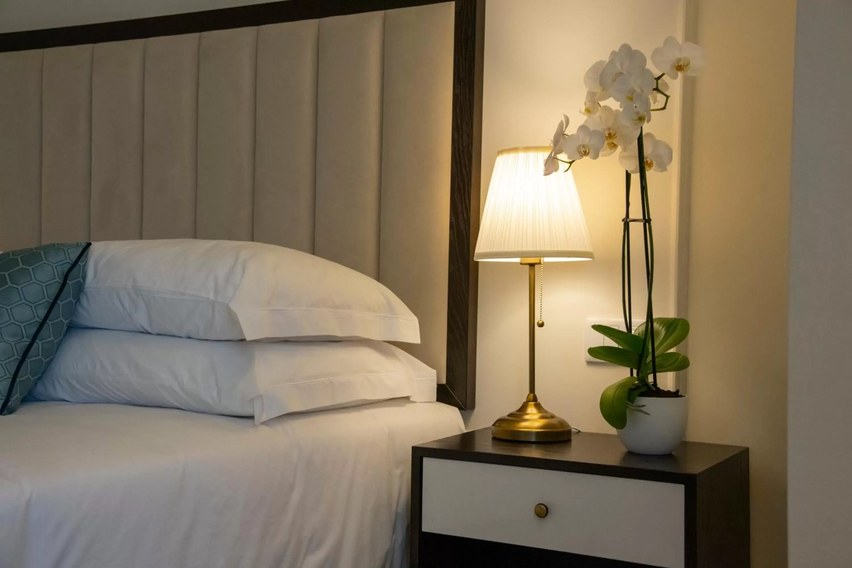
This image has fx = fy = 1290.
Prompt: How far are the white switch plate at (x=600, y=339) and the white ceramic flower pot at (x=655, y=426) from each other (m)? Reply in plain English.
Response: The white ceramic flower pot at (x=655, y=426) lies at a distance from the white switch plate at (x=600, y=339) of about 0.42m.

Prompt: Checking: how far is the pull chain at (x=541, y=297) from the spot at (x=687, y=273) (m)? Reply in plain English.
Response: A straight line from the pull chain at (x=541, y=297) to the spot at (x=687, y=273) would be 0.30m long.

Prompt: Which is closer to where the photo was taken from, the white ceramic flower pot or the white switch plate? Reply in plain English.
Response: Of the white ceramic flower pot and the white switch plate, the one in front from the camera's view is the white ceramic flower pot.

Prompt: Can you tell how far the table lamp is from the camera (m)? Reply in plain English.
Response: The table lamp has a depth from the camera of 2.39m.

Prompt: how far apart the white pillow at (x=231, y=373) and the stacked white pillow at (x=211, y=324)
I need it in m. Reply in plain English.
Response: The direct distance between the white pillow at (x=231, y=373) and the stacked white pillow at (x=211, y=324) works out to 0.10m.

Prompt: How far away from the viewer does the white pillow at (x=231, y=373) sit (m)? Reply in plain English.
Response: As far as I can tell, the white pillow at (x=231, y=373) is 2.19m from the camera.

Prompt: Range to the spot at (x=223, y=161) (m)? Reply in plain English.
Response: Seen from the camera, the spot at (x=223, y=161) lies at a depth of 2.89m.

